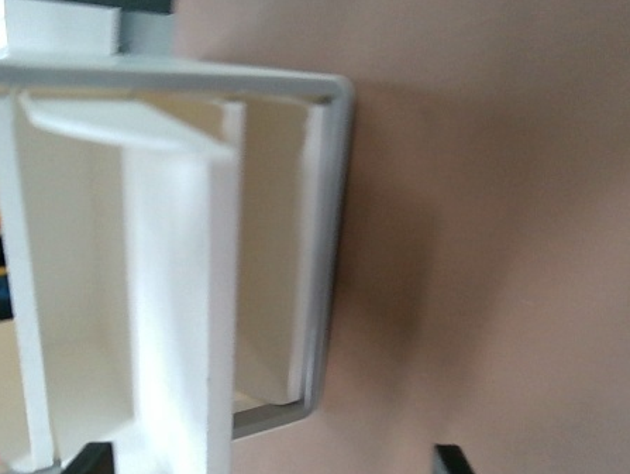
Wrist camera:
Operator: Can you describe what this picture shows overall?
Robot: A white unit with open, drawer-like compartments and a grey rounded frame fills the left side of a slightly blurry view. The rest is mostly a plain pinkish-brown surface with soft shadows, and two dark gripper tips show at the bottom edge.
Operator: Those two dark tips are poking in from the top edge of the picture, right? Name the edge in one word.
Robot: Bottom
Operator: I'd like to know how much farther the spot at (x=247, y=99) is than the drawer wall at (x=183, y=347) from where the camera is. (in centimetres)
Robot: 6.5 cm
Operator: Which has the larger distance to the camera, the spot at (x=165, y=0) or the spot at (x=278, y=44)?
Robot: The spot at (x=165, y=0)
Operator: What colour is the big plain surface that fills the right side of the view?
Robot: It is a pinkish brown.
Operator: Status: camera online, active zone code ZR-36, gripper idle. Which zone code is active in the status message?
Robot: ZR-36
